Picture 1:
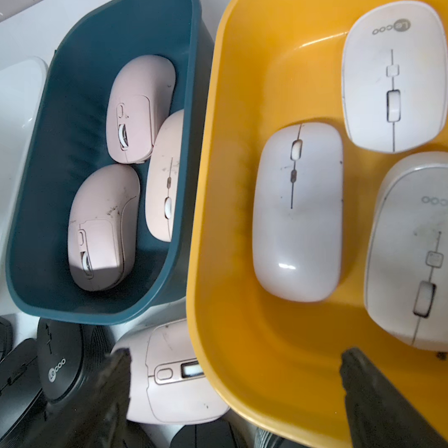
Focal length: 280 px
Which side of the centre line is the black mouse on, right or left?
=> left
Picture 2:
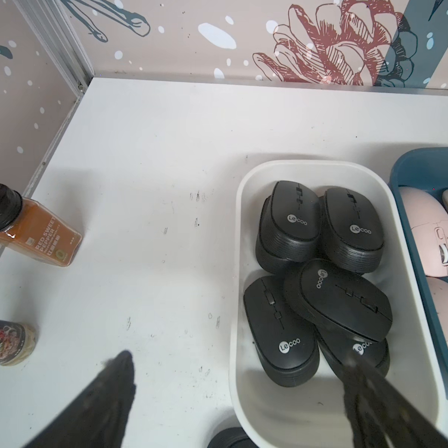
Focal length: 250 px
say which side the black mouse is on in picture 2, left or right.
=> right
